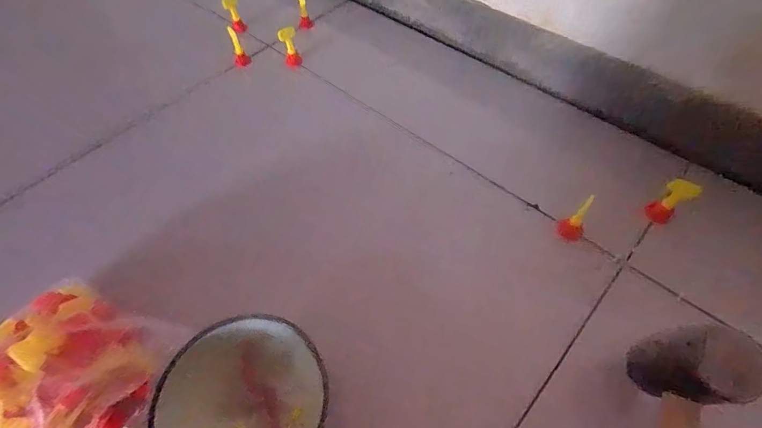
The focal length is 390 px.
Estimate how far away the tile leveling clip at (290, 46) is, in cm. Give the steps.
Endpoints: (284, 27), (294, 67)
Physical span ≈ 8.7 cm
Span in pixels = √((294 - 284)² + (67 - 27)²) = 41 px
Depth = focal length · physical span / span in pixels = 390 · 8.7 / 41 = 82.8 cm
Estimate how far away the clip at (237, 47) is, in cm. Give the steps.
Endpoints: (226, 26), (247, 65)
Physical span ≈ 9.5 cm
Span in pixels = √((247 - 226)² + (65 - 26)²) = 44 px
Depth = focal length · physical span / span in pixels = 390 · 9.5 / 44 = 84.2 cm
